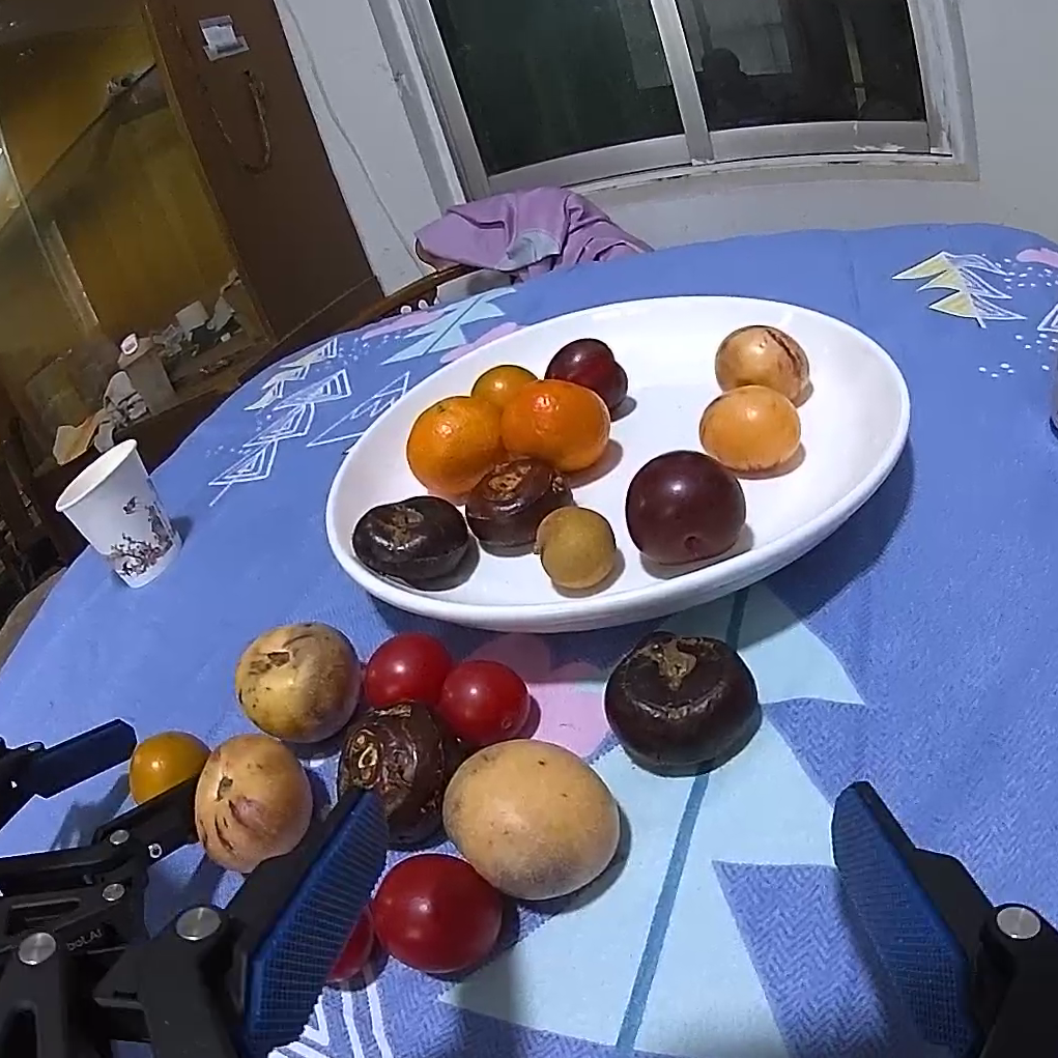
Of the white oval plate and the red tomato @ column 438, row 917, which lies nearer to the camera? -> The red tomato.
width of the tan round fruit @ column 531, row 813? (Unit: mm) -> Around 42 mm.
